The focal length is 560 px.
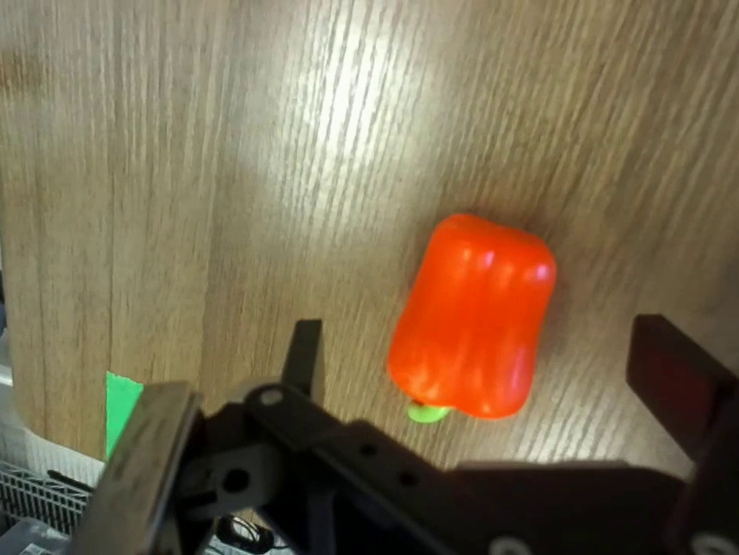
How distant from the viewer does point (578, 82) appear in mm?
169

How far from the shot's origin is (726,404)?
0.12m

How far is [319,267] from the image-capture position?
0.715ft

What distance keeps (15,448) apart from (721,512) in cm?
157.1

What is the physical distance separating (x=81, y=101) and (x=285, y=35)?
90 millimetres

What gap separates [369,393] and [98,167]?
0.467 ft

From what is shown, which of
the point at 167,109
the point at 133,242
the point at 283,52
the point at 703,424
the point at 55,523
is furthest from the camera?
the point at 55,523

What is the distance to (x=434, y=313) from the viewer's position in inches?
6.98

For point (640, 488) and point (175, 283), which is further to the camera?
point (175, 283)

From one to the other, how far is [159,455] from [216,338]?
15.1cm

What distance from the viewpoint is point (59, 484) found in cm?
131.5

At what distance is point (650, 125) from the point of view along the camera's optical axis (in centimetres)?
16.8

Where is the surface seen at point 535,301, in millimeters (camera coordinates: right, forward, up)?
(51, 173, -7)

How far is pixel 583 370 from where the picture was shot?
0.20 m

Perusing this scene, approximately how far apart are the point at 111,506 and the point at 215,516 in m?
0.03

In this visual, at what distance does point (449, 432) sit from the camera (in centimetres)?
22.9

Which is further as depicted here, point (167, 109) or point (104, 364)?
point (104, 364)

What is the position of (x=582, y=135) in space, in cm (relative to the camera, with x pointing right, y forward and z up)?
(6.6, 17.4, 4.4)

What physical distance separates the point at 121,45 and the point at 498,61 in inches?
5.31

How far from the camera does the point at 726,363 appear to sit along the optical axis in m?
0.19

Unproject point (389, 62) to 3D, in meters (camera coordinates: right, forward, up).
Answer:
(0.007, 0.183, 0.069)

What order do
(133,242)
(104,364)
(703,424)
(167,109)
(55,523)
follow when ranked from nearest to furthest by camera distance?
(703,424) < (167,109) < (133,242) < (104,364) < (55,523)

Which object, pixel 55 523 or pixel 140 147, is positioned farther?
pixel 55 523
